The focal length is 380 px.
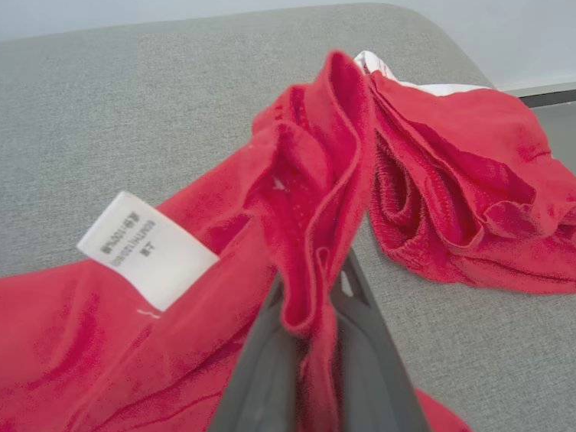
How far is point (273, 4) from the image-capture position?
0.546 metres

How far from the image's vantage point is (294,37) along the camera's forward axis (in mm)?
364

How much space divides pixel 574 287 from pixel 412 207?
11.9 cm

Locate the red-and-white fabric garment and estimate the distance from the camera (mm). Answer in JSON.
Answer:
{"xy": [34, 363], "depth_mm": 176}

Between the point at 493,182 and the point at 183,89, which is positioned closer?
the point at 493,182

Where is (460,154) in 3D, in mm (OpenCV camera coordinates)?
(89, -32, 188)

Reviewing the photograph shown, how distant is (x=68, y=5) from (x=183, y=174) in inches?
15.57

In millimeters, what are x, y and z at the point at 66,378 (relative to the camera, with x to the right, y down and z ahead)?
(-100, 73, 176)

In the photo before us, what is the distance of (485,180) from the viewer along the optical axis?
184mm

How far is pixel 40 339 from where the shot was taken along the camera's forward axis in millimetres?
180

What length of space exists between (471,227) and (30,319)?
0.217 m

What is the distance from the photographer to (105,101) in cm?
30.3

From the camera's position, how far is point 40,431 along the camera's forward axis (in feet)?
0.543

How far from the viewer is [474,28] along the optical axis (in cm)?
62.5

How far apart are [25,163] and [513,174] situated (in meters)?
0.294

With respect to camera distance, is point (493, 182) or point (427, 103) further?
point (427, 103)

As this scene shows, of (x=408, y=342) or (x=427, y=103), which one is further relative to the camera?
(x=427, y=103)

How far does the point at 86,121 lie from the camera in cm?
28.9
